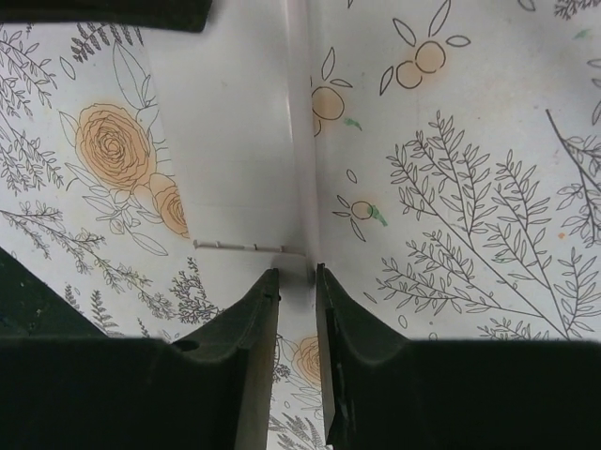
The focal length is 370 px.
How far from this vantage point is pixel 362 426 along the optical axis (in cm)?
6.0

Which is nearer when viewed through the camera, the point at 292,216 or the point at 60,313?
the point at 292,216

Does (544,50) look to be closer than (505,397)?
No

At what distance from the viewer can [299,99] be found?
123mm

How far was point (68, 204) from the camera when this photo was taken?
186mm

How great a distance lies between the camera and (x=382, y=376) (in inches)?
1.76

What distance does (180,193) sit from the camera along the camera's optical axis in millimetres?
143

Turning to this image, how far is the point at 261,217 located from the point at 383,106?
5.9cm

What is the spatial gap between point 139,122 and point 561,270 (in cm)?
17.7

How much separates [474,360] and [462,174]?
110 millimetres

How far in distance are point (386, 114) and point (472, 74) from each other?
2.9 centimetres

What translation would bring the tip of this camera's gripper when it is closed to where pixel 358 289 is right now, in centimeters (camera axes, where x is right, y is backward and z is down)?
(2.7, -1.5, 0.8)

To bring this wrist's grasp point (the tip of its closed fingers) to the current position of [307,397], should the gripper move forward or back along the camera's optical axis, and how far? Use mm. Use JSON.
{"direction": "forward", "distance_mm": 56}

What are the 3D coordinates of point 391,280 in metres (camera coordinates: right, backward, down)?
(0.039, -0.158, 0.022)

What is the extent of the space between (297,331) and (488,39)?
0.473ft

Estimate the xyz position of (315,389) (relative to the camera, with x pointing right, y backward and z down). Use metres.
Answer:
(0.008, -0.200, 0.088)

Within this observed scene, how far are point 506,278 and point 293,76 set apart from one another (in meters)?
0.111

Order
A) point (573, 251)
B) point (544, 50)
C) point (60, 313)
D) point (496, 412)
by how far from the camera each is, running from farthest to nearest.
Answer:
point (60, 313)
point (573, 251)
point (544, 50)
point (496, 412)

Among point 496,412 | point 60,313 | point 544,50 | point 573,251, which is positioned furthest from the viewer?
point 60,313

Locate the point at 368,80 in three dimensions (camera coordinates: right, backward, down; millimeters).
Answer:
(23, -125, -51)

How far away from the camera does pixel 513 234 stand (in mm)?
136

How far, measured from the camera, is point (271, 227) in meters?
0.139

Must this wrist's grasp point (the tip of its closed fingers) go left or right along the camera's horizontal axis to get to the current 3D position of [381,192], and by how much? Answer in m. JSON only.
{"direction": "right", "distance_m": 0.032}

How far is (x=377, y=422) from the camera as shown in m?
0.054

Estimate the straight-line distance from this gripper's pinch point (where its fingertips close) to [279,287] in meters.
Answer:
0.010

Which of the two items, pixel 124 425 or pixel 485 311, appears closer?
pixel 124 425

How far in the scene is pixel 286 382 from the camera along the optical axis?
0.668ft
